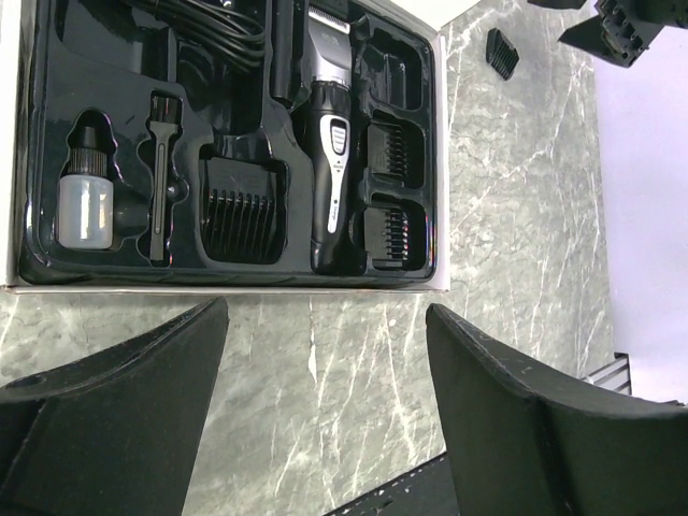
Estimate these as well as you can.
If I slice the image with a vertical cut through the gripper, which piece, left or right, would contain the small bottle at (87, 190)? Answer in JSON.
=> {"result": "left"}
Which edge of the image, right or left, is the small bottle at (87, 190) closer to than the gripper is? Answer in JSON.
=> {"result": "left"}
